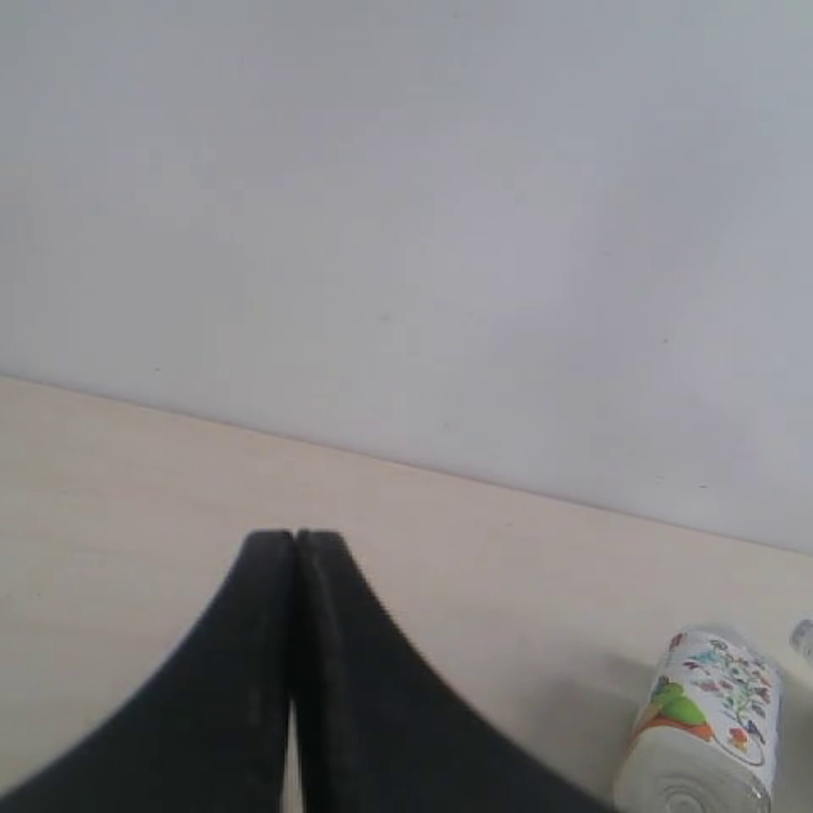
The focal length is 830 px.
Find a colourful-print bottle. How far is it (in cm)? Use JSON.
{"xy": [705, 737], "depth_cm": 38.8}
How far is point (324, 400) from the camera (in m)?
0.691
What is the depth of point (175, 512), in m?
0.549
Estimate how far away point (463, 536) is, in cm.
63.2
